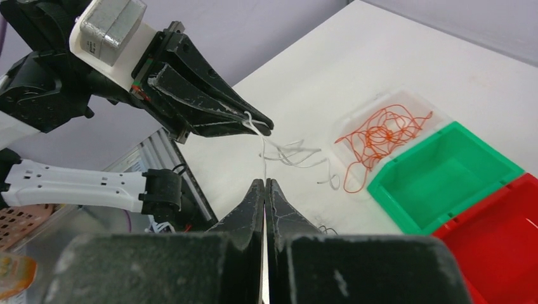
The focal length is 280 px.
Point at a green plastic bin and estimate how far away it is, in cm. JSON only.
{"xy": [451, 170], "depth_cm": 48.9}
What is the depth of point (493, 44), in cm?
60.9
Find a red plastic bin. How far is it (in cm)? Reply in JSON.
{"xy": [490, 235], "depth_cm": 42.1}
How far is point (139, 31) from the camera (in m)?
0.211
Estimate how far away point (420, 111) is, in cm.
54.2
